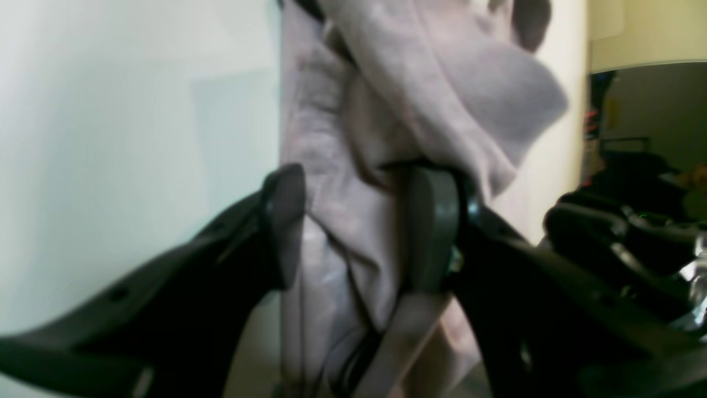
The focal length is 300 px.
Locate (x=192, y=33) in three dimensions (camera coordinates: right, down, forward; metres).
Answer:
(-0.049, -0.049, 0.087)

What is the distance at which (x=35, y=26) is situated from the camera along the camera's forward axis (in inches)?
2.45

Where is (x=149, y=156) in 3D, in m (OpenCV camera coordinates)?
(-0.057, -0.012, 0.081)

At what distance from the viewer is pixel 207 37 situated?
9.0cm

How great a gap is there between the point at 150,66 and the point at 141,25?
10 mm

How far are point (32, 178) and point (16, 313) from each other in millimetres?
30

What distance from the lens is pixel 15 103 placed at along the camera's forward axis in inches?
2.41

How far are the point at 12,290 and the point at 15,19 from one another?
0.187 ft

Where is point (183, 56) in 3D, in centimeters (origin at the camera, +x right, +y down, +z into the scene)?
(-5.0, -4.2, 8.5)

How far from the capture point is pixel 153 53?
0.263 feet

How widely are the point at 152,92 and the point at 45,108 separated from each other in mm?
22

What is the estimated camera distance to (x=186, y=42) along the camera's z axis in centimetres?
8.6

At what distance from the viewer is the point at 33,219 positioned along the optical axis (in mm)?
65

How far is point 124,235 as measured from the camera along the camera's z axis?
0.077 m

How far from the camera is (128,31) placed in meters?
0.076

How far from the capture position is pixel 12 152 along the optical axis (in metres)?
0.062
